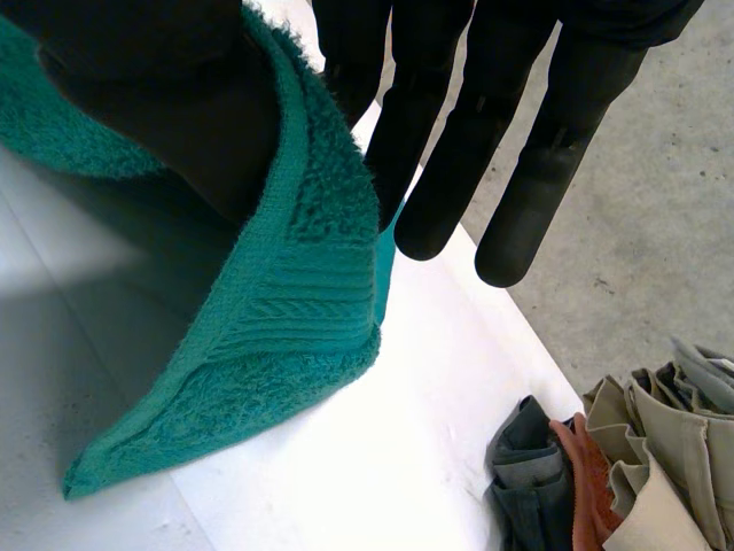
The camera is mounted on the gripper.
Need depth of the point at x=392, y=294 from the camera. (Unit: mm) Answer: 343 mm
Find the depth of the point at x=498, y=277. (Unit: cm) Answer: 12.1 cm
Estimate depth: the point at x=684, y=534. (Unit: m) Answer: 0.189 m
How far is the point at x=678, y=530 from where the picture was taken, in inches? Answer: 7.4 in
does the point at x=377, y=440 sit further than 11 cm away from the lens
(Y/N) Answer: Y
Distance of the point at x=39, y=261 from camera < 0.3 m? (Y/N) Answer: Y
